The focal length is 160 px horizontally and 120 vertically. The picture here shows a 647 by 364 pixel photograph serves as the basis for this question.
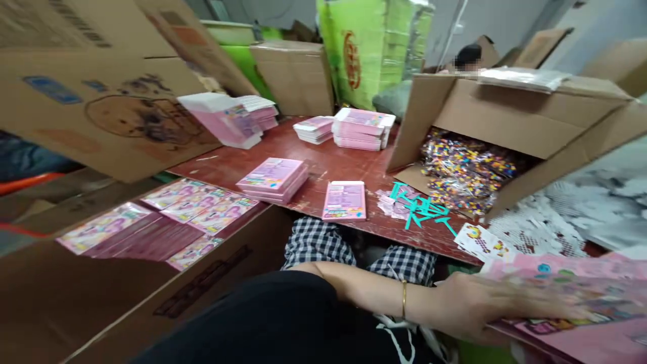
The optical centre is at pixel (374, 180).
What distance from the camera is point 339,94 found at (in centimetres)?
119.5

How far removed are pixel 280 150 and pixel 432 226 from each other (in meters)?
0.824

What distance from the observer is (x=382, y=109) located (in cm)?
105.3

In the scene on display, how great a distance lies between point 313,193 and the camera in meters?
0.591

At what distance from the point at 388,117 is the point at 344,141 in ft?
0.821

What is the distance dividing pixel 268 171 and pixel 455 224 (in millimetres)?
657

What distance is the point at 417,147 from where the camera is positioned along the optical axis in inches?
23.91

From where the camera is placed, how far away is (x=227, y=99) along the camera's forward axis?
665 mm

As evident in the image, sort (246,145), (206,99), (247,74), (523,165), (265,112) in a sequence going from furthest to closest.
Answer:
(247,74), (265,112), (246,145), (206,99), (523,165)

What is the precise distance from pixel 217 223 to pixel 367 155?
65.9cm

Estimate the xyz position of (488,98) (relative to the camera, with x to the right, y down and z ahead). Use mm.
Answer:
(295, -280, 415)

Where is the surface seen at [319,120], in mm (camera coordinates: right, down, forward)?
(-291, -424, 851)

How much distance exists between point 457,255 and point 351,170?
1.734 feet

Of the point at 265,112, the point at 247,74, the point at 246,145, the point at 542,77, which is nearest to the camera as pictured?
the point at 542,77

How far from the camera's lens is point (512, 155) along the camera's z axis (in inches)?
21.20

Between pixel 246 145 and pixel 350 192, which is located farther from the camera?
pixel 246 145

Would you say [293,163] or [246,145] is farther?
[246,145]

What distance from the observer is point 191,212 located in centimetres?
56.8

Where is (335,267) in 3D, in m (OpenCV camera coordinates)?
(-0.064, 0.193, 0.269)

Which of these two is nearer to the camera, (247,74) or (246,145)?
(246,145)

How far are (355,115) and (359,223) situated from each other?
2.059ft

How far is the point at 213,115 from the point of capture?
2.041 ft

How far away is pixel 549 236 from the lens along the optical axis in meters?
0.493
